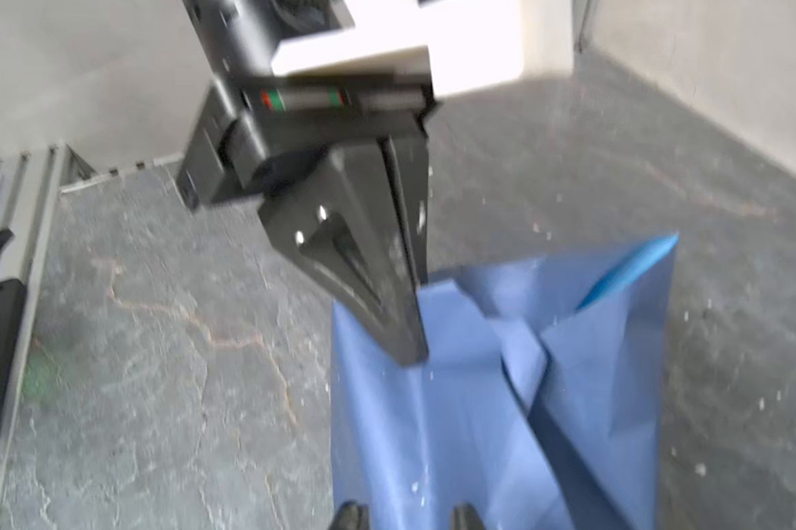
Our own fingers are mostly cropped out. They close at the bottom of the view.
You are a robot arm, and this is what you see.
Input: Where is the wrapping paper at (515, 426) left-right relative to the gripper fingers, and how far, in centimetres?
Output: 2.9 centimetres right to line up with the wrapping paper at (515, 426).
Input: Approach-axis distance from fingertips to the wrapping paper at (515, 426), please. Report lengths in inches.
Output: The wrapping paper at (515, 426) is 1.4 inches ahead.
